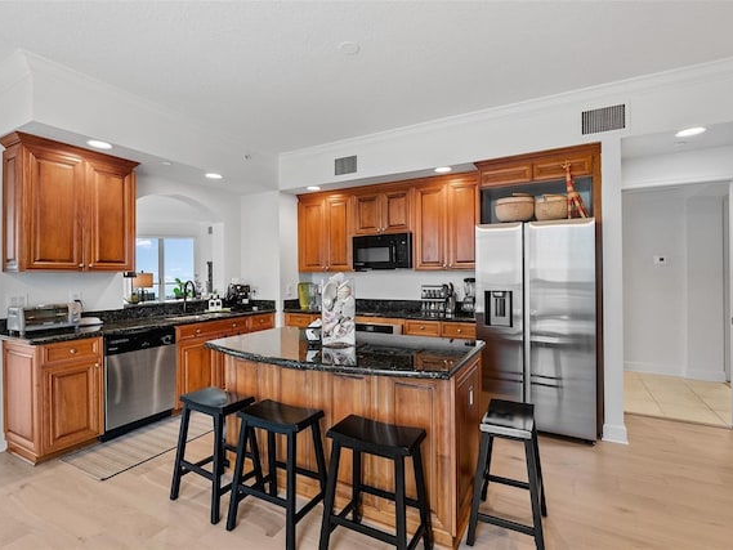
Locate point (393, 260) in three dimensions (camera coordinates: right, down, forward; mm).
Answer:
(313, -164, 4650)

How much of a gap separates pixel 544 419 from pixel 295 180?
3678 millimetres

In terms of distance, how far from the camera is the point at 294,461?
2.04 m

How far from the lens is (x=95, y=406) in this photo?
326 cm

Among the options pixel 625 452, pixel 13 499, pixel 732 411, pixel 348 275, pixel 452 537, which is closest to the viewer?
pixel 452 537

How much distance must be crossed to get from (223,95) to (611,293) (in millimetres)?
3588

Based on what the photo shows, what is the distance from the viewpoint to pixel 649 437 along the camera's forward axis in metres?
3.35

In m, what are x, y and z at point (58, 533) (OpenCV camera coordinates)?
(-1.66, 1.40, 2.17)

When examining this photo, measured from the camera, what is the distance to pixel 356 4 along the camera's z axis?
2232 mm

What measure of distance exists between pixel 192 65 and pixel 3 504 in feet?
10.1

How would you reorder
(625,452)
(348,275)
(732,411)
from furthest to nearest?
(348,275)
(732,411)
(625,452)

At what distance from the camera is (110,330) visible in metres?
3.39

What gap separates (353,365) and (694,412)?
3.79 m

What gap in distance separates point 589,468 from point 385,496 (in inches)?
67.5

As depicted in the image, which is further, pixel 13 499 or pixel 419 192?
pixel 419 192

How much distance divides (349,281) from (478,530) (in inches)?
60.8

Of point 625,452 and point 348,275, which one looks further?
point 348,275

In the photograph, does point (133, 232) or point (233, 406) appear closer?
point (233, 406)

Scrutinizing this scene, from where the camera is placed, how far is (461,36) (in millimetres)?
2538

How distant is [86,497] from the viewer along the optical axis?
8.21 ft

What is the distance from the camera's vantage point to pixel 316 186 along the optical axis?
485 centimetres

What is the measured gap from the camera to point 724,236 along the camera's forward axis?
15.8 ft

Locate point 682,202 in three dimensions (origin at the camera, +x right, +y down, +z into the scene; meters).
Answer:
(3.99, -0.91, 5.10)
